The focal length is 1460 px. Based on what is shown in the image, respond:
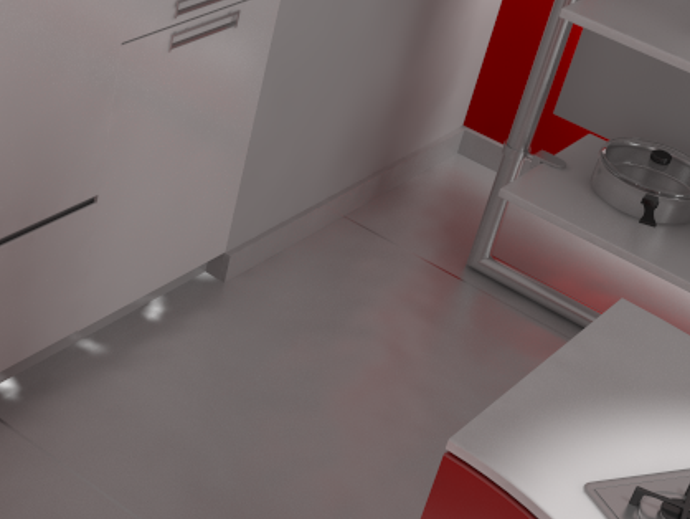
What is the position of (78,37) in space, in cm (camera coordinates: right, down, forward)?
(-55, -46, 301)

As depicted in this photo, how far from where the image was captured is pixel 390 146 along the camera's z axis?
4602 millimetres

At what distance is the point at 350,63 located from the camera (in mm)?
4110

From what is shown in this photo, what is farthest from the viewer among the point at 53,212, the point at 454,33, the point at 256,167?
the point at 454,33

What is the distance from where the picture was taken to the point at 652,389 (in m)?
2.45

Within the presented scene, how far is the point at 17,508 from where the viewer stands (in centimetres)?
311

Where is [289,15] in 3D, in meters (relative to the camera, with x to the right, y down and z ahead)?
(-0.14, -0.60, 3.71)

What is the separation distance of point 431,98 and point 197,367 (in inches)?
55.7

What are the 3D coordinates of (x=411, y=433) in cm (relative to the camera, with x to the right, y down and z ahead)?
(16, 43, 367)

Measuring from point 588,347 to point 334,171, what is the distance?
1.93 m

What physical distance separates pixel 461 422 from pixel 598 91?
1.16 m

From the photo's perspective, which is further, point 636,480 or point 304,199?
point 304,199

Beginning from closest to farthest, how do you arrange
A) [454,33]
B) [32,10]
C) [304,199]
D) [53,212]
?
1. [32,10]
2. [53,212]
3. [304,199]
4. [454,33]

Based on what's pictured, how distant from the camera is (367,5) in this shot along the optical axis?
13.2 feet

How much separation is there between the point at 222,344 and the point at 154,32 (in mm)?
917

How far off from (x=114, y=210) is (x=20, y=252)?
1.04ft

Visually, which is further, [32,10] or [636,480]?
[32,10]

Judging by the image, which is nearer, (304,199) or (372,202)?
(304,199)

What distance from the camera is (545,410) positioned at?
7.65ft

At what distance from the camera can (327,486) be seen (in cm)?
342

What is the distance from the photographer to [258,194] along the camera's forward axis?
13.2 feet

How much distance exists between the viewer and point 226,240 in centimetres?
398

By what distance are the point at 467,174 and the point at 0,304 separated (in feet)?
6.88
